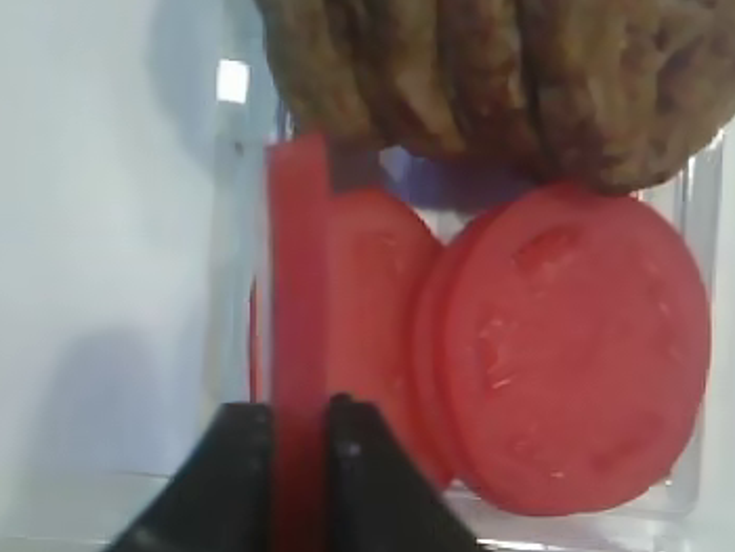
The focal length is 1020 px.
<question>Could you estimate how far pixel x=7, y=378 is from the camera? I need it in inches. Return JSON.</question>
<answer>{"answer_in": 10.5}</answer>
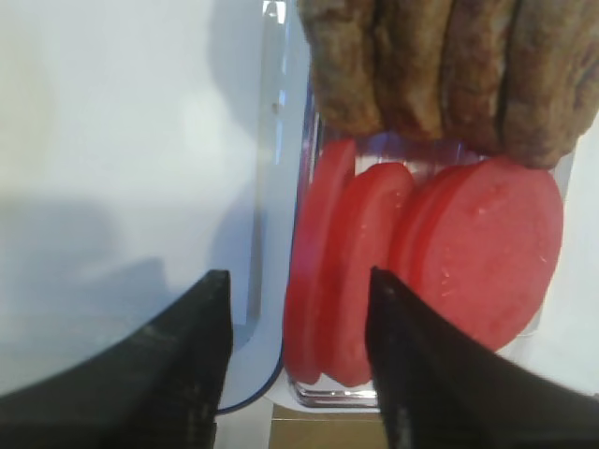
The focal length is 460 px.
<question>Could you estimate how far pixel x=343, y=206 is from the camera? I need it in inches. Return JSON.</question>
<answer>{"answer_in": 5.4}</answer>
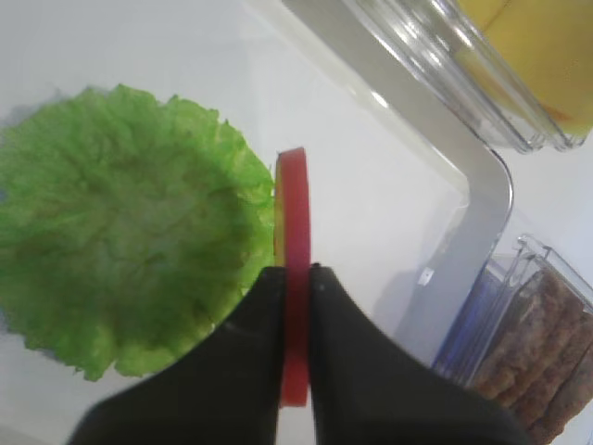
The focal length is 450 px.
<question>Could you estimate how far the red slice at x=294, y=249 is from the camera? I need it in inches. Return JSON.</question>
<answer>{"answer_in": 4.6}</answer>
